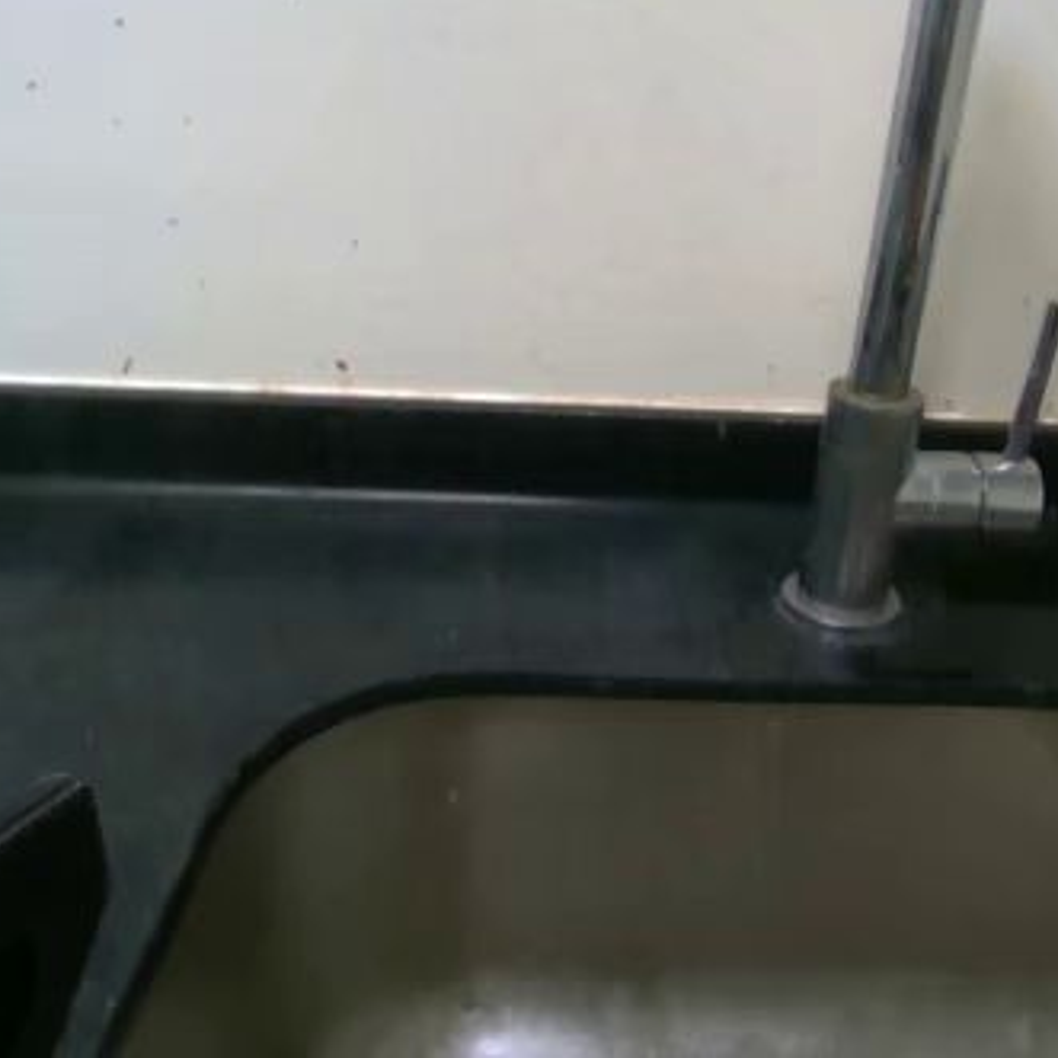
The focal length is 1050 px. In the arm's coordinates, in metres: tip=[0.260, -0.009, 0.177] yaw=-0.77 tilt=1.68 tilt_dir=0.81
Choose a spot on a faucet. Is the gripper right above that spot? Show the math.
Faucet: pixel (902, 289)
Going straight down, the gripper lands: below the picture
Offset right in the picture ~ 0.072 m
Offset up in the picture ~ 0.241 m
Picture right, in the arm's axes = (cos(yaw), sin(yaw)) = (cos(-0.77), sin(-0.77)) = (0.718, -0.696)
Picture up, in the arm's axes = (-sin(yaw), cos(yaw)) = (0.696, 0.718)
Move = offset right * picture right + offset up * picture up = 0.072 * (0.718, -0.696) + 0.241 * (0.696, 0.718) = (0.219, 0.123) m
New position = tip + move = (0.260, -0.009) + (0.219, 0.123) = (0.479, 0.114) m
Distance to move = sqrt(0.219**2 + 0.123**2) = 0.251 m
Lined up (within 0.02 m)? 0.251 >= 0.02, so no
